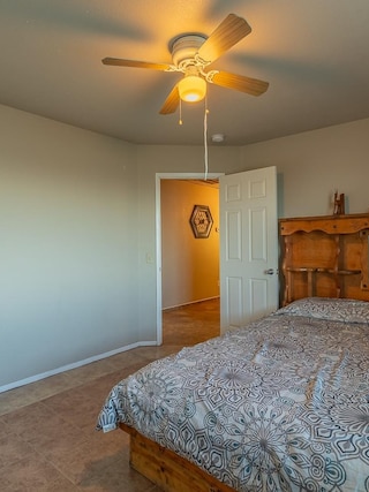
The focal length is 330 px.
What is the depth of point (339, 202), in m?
3.21
